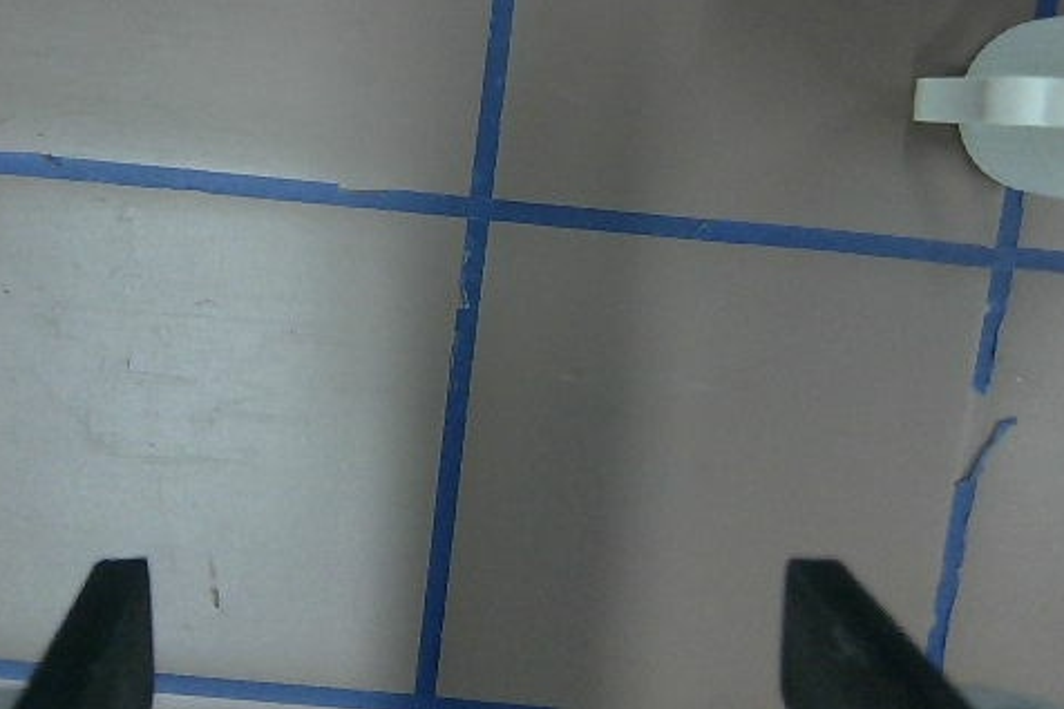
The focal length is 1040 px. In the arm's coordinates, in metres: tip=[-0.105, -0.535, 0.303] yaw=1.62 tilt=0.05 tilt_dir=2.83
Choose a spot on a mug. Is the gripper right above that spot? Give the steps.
Mug: at (1033, 97)
Where the gripper would land: (400, 296)
Error right in the image: about 0.229 m
Error up in the image: about 0.080 m
Image right, in the arm's axes = (cos(yaw), sin(yaw)) = (cos(1.62), sin(1.62)) = (-0.049, 0.999)
Image up, in the arm's axes = (-sin(yaw), cos(yaw)) = (-0.999, -0.049)
Move = error right * image right + error up * image up = 0.229 * (-0.049, 0.999) + 0.080 * (-0.999, -0.049) = (-0.091, 0.225) m
Target = tip + move = (-0.105, -0.535) + (-0.091, 0.225) = (-0.196, -0.310) m
Distance to move = sqrt((-0.091)^2 + 0.225^2) = 0.243 m
Lined up (within 0.02 m)? 0.243 >= 0.02, so no
